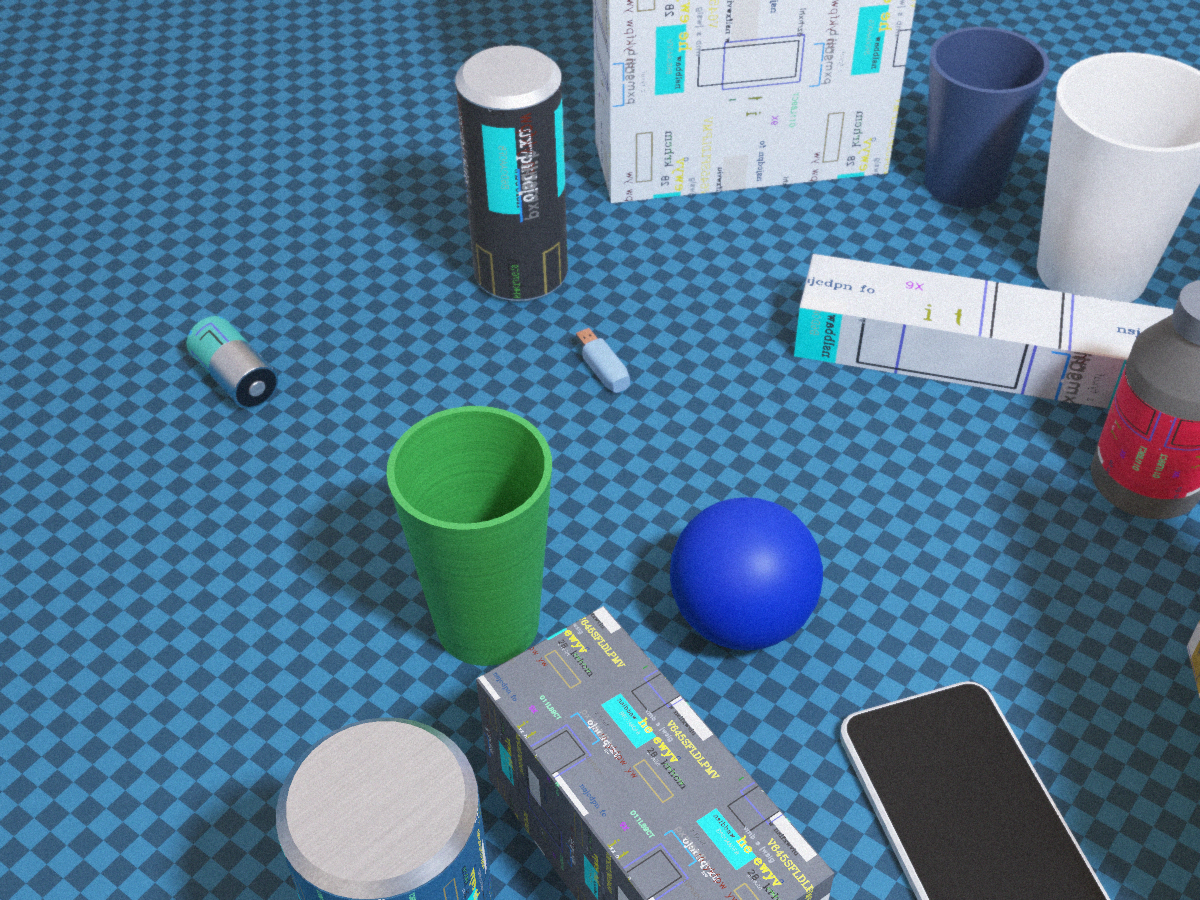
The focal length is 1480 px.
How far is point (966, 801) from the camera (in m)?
0.605
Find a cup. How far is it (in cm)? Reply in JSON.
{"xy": [979, 117], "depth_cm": 82.0}
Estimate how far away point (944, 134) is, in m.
0.842
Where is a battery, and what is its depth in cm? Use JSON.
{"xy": [232, 362], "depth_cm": 75.9}
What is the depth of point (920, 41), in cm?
99.5
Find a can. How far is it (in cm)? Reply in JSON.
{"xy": [514, 170], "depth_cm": 75.4}
